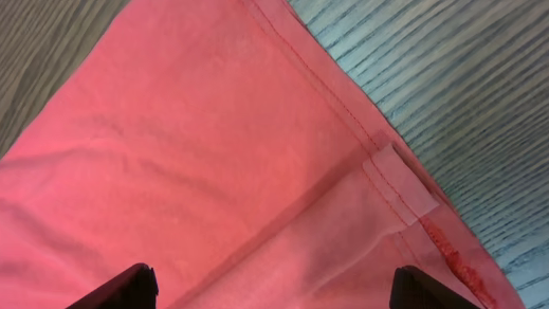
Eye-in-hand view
Question: Check: point <461, 194> nearer than 10 cm to camera? Reply YES or NO.
Answer: NO

Question: camera to point <525, 277> distance pls
Answer in centimetres.
Answer: 17.2

Question: Depth estimate for point <62, 206>, please. Answer in centimetres.
Answer: 26.6

Question: Tell me which of point <337, 237> and point <455, 43> is more distant from the lens.
Answer: point <337, 237>

